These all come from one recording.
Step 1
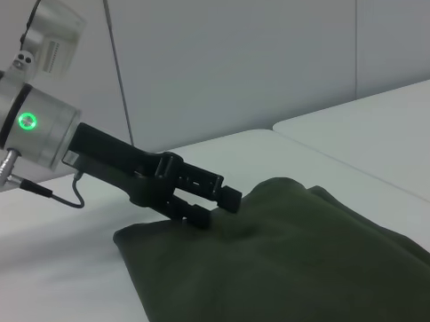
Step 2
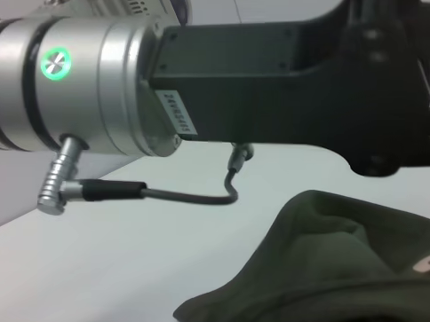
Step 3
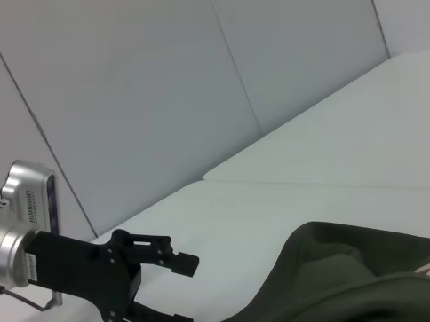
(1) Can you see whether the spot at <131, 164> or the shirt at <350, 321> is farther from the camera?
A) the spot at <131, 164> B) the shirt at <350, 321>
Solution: A
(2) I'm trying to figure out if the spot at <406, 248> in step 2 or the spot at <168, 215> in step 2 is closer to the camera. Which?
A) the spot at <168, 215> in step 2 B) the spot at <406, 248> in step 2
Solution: B
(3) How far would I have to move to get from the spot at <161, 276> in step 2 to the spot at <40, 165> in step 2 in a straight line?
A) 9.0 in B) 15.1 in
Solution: B
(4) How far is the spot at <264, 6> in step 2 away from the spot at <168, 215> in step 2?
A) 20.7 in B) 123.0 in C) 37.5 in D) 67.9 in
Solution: A
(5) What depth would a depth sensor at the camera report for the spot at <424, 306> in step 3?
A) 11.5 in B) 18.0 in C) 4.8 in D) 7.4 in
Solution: A
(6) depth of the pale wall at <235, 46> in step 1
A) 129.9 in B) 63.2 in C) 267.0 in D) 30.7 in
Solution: D
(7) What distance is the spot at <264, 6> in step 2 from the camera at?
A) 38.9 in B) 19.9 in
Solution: A
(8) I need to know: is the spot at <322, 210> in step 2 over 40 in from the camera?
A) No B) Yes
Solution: A
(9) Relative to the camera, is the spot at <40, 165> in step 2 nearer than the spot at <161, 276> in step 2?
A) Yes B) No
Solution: B
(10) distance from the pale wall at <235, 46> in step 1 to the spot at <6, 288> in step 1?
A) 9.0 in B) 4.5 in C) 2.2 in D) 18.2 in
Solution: D
